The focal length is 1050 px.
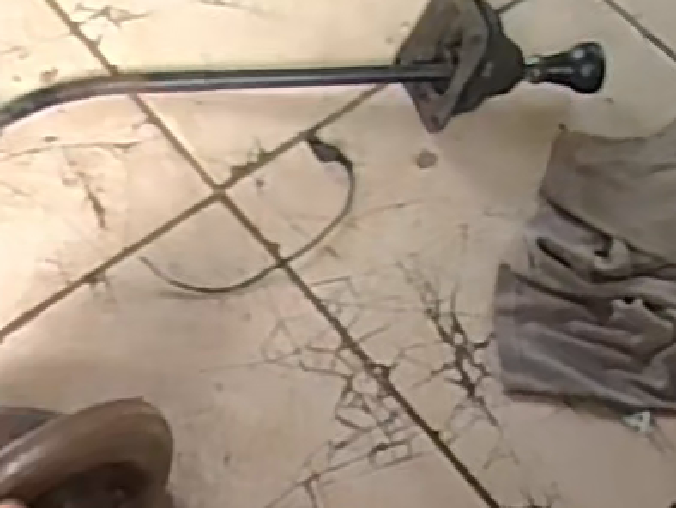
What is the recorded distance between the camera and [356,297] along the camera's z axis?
79.6 centimetres

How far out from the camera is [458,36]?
81.4 cm

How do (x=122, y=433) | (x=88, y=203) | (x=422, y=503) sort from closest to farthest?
1. (x=122, y=433)
2. (x=422, y=503)
3. (x=88, y=203)

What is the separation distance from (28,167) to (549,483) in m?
0.462

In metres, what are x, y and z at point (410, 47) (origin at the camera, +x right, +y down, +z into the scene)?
(0.060, -0.170, 0.859)

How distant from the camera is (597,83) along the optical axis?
851 mm

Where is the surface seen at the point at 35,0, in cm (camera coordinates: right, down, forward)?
(-25.7, -21.5, 88.3)

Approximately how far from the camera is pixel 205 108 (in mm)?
845

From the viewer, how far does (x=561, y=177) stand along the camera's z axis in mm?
844

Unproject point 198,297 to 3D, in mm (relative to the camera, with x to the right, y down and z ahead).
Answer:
(-105, 33, 786)

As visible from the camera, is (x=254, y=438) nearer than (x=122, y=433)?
No

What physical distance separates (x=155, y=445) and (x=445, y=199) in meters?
0.373

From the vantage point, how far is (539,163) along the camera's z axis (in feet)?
2.779

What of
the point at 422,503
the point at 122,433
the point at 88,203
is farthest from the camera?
the point at 88,203

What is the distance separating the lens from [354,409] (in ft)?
2.497

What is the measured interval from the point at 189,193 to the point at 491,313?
252mm

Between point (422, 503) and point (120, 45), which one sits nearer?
point (422, 503)

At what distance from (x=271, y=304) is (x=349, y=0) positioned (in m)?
0.285

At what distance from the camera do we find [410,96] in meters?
0.862

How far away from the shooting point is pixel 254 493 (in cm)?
72.9

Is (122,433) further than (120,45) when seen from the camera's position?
No

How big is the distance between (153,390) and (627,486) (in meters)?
0.340

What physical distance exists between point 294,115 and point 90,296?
0.721 ft
